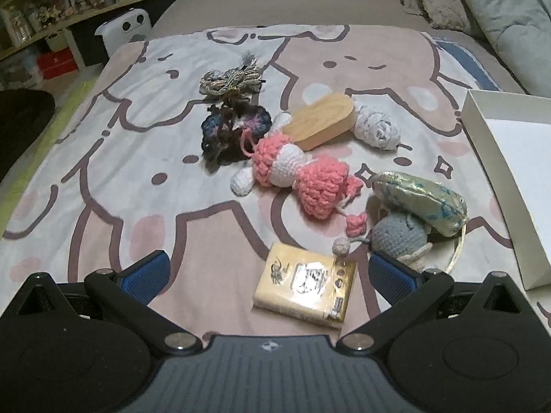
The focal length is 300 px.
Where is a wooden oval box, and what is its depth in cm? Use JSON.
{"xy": [320, 121], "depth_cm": 34.1}
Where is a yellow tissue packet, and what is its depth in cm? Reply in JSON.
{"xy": [304, 286], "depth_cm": 22.1}
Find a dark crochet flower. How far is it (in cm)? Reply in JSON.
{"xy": [230, 131], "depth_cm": 32.5}
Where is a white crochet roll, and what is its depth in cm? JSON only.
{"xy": [377, 131], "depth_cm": 33.3}
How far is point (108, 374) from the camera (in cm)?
4.4
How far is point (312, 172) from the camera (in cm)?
27.6
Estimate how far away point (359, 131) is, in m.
0.35
